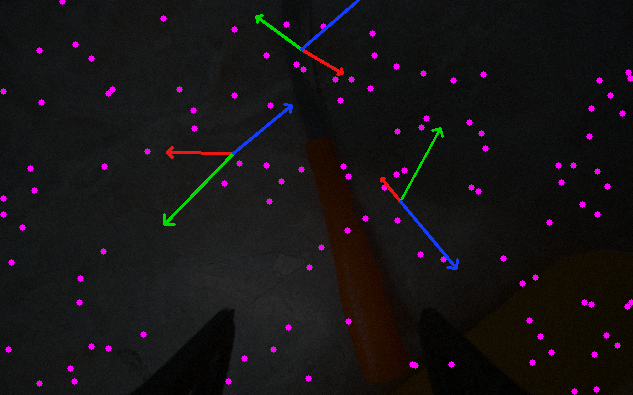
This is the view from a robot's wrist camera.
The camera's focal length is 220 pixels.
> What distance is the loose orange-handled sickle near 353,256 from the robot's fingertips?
47 mm
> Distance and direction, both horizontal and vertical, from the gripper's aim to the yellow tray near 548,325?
111 mm to the right, 15 mm down
